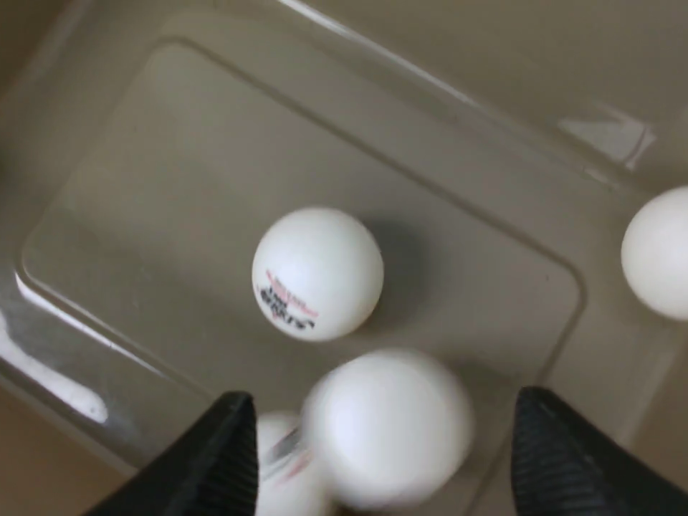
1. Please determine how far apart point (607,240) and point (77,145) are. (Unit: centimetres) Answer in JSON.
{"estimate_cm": 18.3}
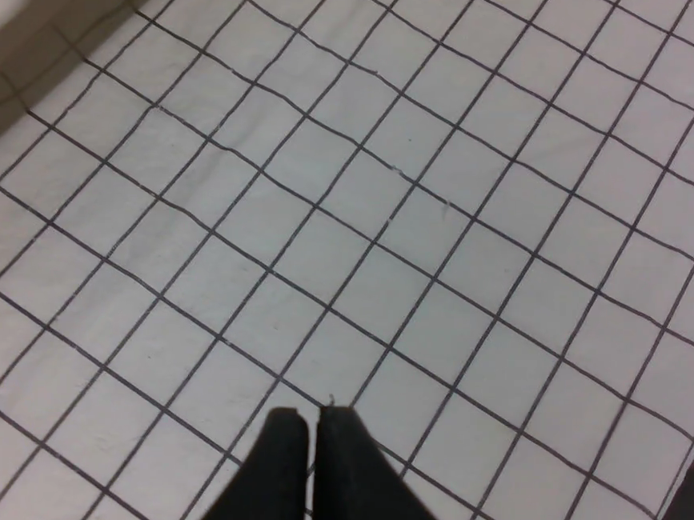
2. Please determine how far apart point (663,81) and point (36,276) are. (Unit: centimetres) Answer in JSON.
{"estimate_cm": 40.4}
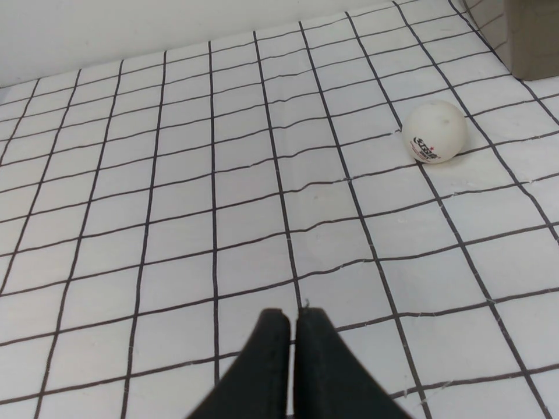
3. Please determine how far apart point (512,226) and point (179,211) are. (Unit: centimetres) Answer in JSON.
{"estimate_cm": 20.7}
